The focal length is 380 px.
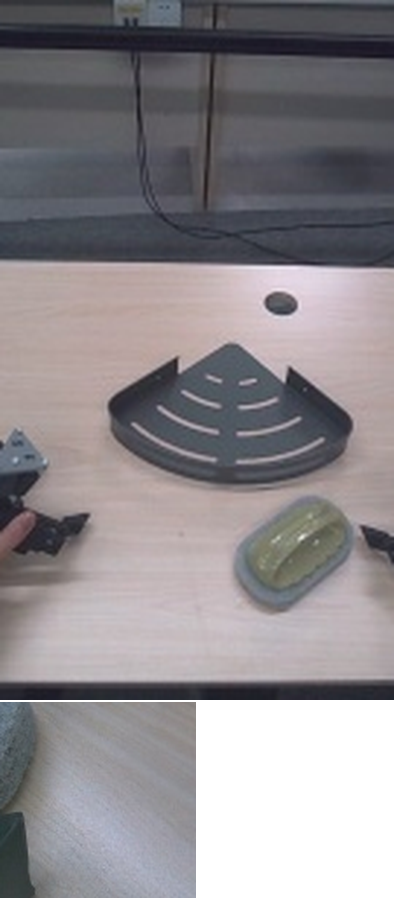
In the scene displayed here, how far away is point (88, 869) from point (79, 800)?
22mm

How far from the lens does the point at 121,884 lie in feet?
0.331

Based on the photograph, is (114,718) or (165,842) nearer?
(165,842)

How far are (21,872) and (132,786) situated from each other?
0.045 m

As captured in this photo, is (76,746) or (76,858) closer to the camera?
(76,858)

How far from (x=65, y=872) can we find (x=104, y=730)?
50 millimetres

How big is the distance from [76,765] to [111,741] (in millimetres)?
14

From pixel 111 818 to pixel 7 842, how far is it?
39 mm

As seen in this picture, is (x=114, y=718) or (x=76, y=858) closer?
(x=76, y=858)

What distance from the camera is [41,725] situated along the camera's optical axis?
0.133 meters

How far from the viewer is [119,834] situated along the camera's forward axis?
10.9 centimetres

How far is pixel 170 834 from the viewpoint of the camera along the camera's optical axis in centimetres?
10.7

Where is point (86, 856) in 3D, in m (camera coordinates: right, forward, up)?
(-0.003, 0.106, -0.016)

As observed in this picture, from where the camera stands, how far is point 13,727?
4.19 inches

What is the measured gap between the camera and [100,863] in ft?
0.344

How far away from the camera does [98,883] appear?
10.2 centimetres

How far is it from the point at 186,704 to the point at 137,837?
5.4 cm

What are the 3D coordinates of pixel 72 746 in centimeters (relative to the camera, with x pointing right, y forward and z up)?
(-0.8, 12.7, 1.7)

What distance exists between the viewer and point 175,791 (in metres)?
0.114

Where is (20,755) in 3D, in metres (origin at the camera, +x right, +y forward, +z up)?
(-0.022, 0.114, 0.013)

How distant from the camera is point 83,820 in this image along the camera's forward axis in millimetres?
112
